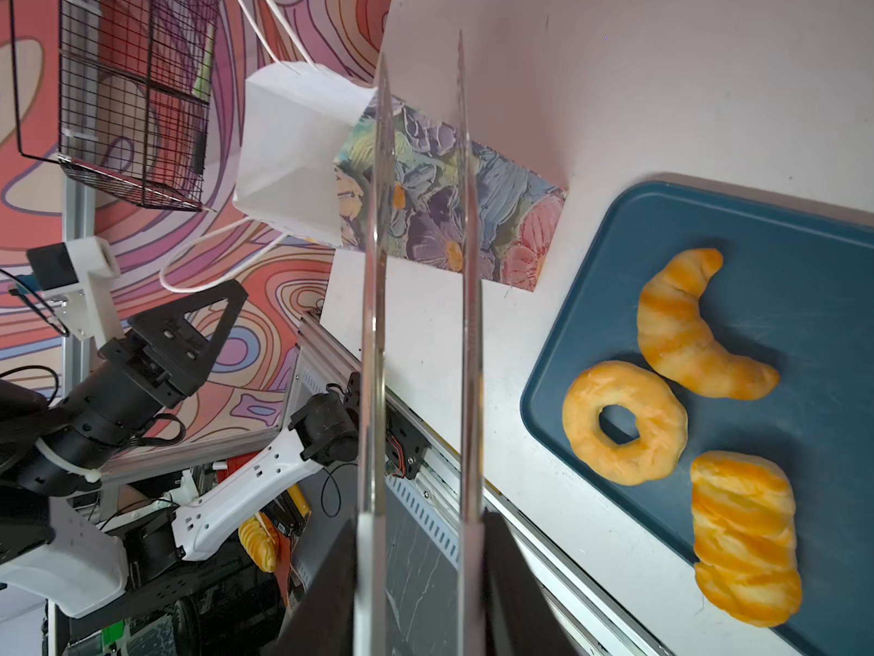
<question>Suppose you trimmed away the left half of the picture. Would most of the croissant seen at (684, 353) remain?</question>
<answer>yes</answer>
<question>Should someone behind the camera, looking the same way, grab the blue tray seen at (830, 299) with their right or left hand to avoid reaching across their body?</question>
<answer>right</answer>
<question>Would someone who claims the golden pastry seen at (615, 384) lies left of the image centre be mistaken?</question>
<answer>yes</answer>
